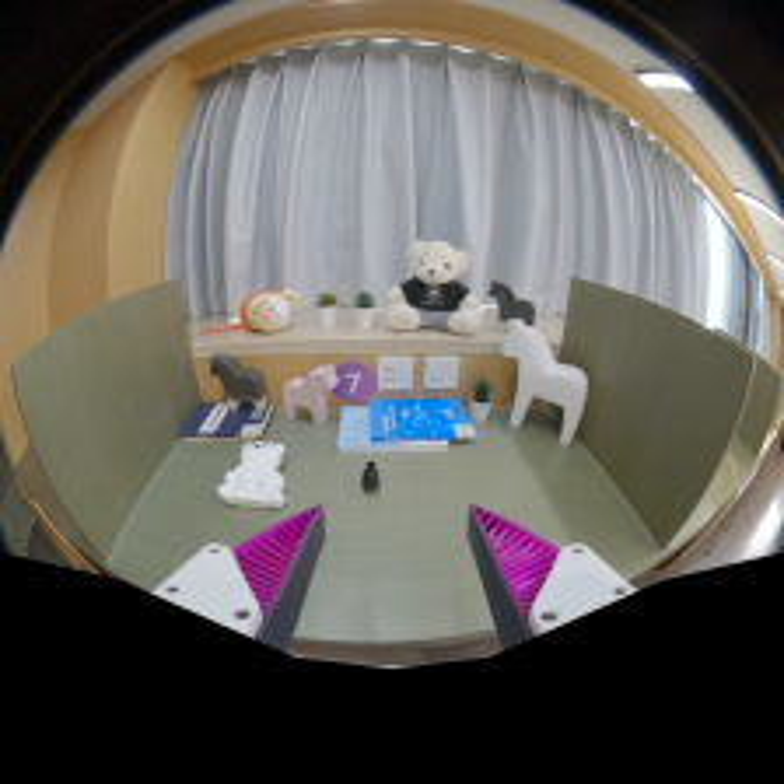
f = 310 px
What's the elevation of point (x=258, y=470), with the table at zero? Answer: 4.3 centimeters.
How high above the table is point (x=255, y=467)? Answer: 4.5 centimeters.
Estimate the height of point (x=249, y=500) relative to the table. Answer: 2.4 centimeters.
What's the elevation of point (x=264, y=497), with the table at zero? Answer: 3.0 centimeters.
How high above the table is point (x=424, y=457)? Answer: 0.0 centimeters.
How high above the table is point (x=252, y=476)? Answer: 4.1 centimeters.
